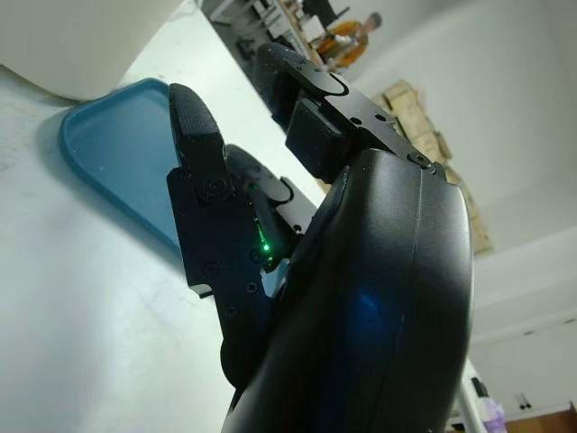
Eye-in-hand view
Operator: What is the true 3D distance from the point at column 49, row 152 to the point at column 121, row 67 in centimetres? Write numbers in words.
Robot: Seven centimetres.
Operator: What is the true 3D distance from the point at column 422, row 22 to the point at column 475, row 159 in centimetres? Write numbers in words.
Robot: One hundred eighty-nine centimetres.
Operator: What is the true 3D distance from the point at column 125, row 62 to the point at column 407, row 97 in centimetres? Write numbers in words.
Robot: Three hundred ninety-three centimetres.
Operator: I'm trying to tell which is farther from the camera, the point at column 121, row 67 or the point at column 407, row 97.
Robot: The point at column 407, row 97.
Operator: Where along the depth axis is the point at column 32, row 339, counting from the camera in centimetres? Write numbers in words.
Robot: Thirteen centimetres.
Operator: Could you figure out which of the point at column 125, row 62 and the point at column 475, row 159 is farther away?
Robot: The point at column 475, row 159.
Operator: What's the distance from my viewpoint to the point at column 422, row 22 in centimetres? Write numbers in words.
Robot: Three hundred forty-three centimetres.
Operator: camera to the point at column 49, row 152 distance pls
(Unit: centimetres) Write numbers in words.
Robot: Seventeen centimetres.
